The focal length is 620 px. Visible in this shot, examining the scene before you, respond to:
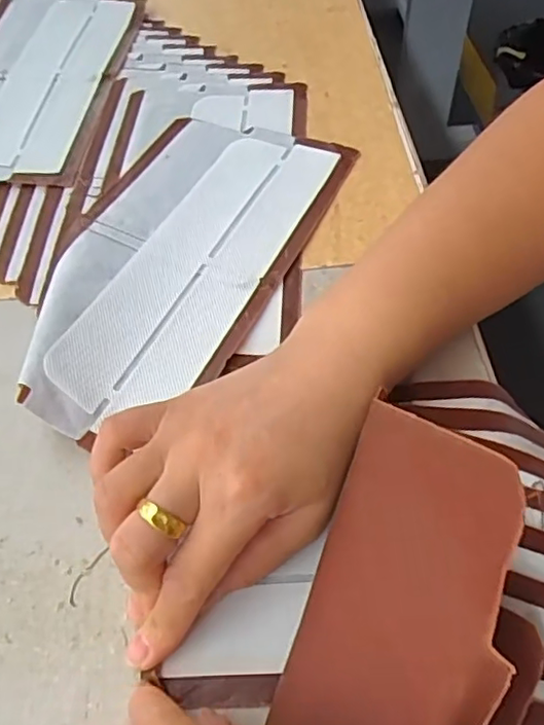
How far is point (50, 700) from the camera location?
23.2 centimetres

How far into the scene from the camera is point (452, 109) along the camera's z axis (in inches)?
54.74

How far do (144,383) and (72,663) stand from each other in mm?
124

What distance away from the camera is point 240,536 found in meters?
0.222

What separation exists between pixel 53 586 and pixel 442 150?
1.405 meters

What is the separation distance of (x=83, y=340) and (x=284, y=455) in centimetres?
13.4

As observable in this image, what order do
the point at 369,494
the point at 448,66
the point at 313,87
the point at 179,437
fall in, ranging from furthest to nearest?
the point at 448,66 > the point at 313,87 > the point at 179,437 > the point at 369,494

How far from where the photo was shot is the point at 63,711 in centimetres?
22.9

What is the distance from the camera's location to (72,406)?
288 mm

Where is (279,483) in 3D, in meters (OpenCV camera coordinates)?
(0.002, 0.043, 0.222)

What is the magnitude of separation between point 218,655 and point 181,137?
0.311 meters

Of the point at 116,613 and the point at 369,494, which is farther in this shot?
the point at 116,613

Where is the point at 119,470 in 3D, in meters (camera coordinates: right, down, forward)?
(-0.057, 0.040, 0.233)

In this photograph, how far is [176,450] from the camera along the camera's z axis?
23.2 centimetres

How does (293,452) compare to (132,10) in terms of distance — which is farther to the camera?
(132,10)

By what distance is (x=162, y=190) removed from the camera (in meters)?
0.374

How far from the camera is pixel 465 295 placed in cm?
28.1

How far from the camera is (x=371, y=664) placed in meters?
0.192

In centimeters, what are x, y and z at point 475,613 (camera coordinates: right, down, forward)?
(5.7, 7.0, 17.9)

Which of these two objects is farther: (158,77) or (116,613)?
(158,77)

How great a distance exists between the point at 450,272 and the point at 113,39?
1.217ft

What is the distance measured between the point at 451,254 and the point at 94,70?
0.326 meters

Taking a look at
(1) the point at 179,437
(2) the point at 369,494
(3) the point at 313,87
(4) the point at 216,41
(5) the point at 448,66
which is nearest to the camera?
(2) the point at 369,494
